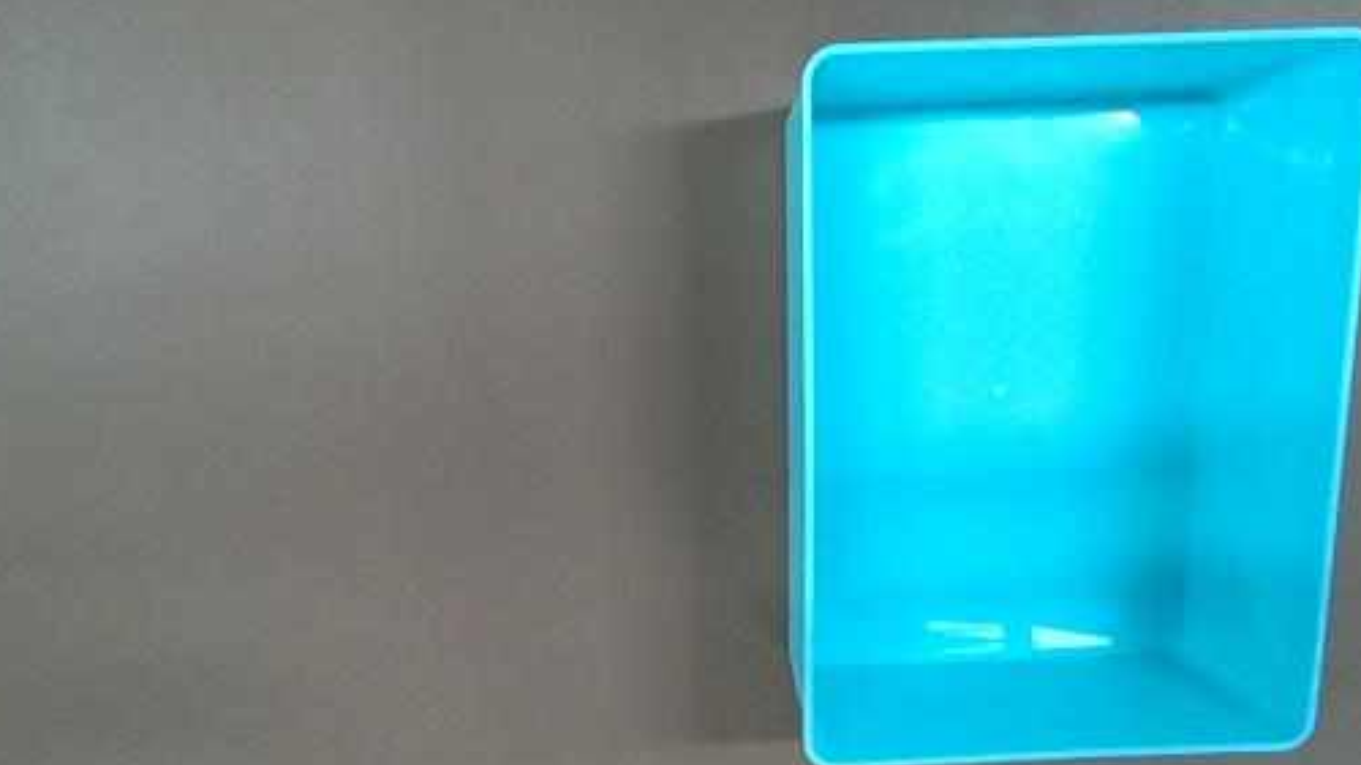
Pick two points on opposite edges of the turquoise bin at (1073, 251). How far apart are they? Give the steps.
True size ≈ 31.4 cm
Edges: (1084, 35), (1088, 754)
Size in the image = √((1088 - 1084)² + (754 - 35)²) = 719 px
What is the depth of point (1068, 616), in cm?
57.7
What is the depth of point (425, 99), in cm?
52.1
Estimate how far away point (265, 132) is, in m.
0.523
